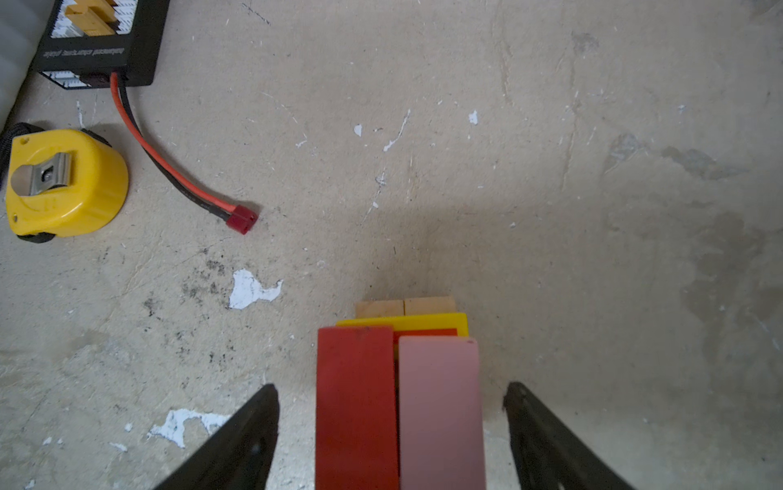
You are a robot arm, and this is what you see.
In which vertical direction, as seen in the image, should the gripper move to get farther from the pink block at column 441, row 433?
Up

Is the pink block at column 441, row 433 located left or right of the gripper in the camera view?
Right

In the frame, is the red block at column 355, row 395 right or left of the jaws?
Left

